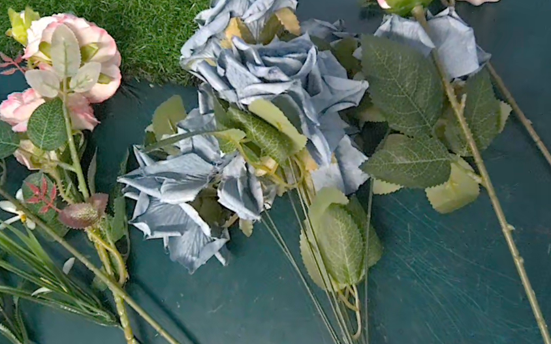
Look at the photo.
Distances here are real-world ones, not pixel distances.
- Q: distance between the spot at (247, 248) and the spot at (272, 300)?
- 4.2 cm
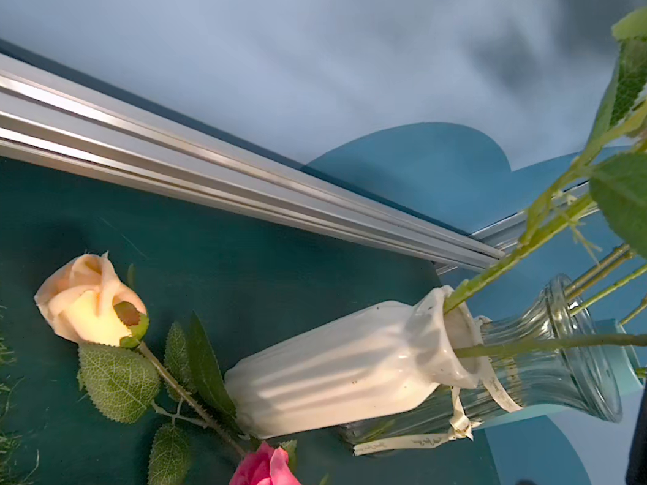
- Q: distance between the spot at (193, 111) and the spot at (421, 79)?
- 15.6 cm
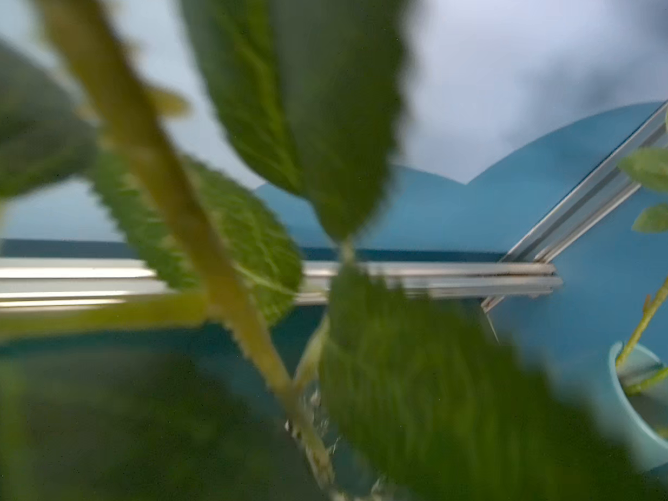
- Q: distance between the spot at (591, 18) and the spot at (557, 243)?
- 28.0 cm
